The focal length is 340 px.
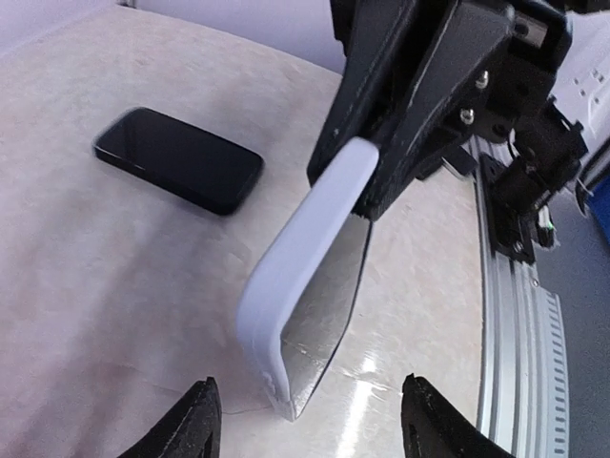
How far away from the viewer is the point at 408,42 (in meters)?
0.099

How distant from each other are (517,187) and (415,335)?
0.807 feet

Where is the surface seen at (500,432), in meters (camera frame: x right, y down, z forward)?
(0.158, 0.165, 0.207)

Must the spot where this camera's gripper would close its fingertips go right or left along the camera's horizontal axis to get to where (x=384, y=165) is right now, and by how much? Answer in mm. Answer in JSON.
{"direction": "right", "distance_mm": 21}

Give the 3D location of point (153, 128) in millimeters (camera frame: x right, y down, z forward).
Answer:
(-142, -95, 284)

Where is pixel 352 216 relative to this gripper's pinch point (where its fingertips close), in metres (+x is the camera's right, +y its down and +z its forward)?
(0.012, -0.055, 0.002)

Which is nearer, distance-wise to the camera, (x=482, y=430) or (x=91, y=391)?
(x=91, y=391)

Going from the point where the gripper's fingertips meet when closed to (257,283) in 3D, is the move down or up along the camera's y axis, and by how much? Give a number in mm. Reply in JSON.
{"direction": "up", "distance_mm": 39}

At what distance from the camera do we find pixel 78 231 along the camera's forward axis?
21.4 centimetres

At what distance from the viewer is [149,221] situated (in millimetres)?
239

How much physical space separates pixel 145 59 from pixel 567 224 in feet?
2.255

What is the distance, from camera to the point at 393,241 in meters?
0.301

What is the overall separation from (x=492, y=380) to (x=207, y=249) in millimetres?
258

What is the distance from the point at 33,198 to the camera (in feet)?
0.703

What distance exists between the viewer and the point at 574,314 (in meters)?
0.315

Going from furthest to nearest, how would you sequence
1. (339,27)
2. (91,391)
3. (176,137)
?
1. (176,137)
2. (91,391)
3. (339,27)

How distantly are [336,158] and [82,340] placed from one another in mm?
191

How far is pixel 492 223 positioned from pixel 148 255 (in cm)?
35.9

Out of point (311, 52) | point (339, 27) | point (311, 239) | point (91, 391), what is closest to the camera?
point (311, 239)

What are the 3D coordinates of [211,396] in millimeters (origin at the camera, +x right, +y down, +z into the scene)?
(-29, 51, 92)

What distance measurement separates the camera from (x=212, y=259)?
0.777 feet

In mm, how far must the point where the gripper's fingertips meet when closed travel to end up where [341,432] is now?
122

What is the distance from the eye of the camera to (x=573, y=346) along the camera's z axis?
0.930 feet

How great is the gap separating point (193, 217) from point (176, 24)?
422mm

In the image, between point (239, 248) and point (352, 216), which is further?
point (239, 248)

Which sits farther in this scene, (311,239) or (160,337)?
(160,337)

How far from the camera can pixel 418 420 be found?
0.080 meters
